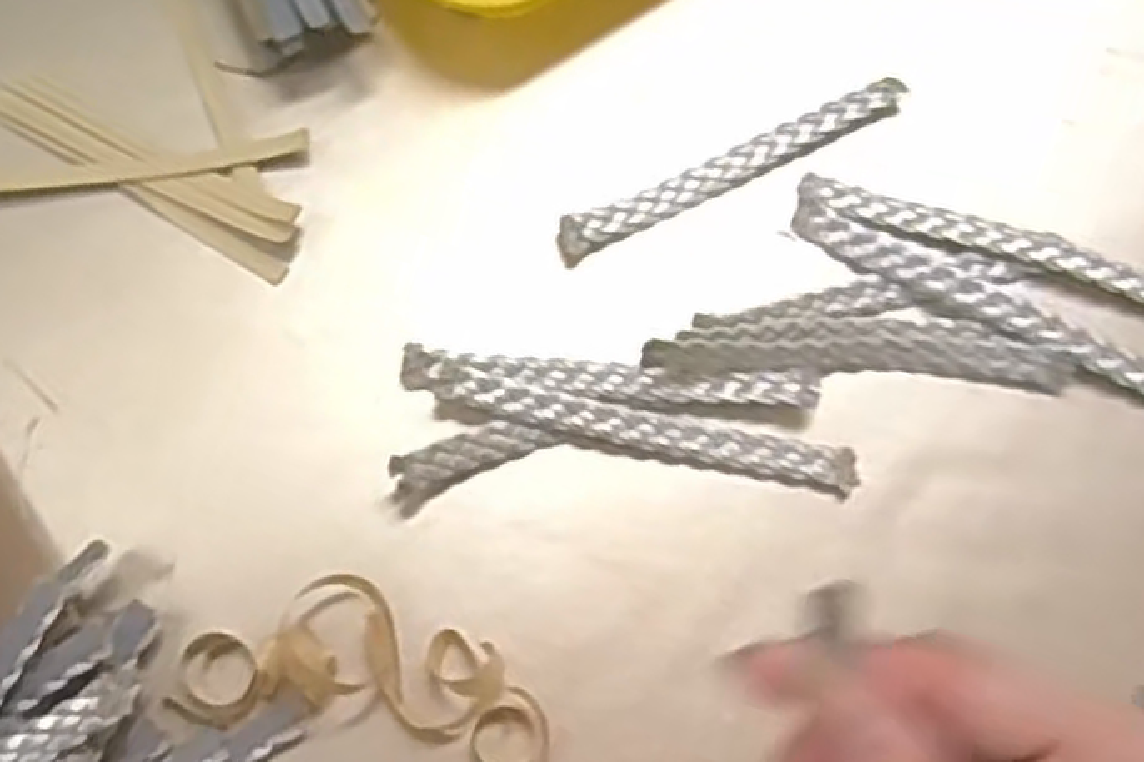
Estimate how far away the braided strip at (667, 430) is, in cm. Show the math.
Endpoints: (432, 390), (857, 475)
Actual size ≈ 14.2 cm
Size in pixels = √((857 - 432)² + (475 - 390)²) = 433 px
Focal length ≈ 1240 px
Depth = focal length × actual size / size in pixels = 1240 × 14.2 / 433 = 40.7 cm
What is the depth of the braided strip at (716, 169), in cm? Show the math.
Endpoints: (557, 247), (902, 83)
Actual size ≈ 13.6 cm
Size in pixels = √((902 - 557)² + (247 - 83)²) = 382 px
Depth = focal length × actual size / size in pixels = 1240 × 13.6 / 382 = 44.1 cm
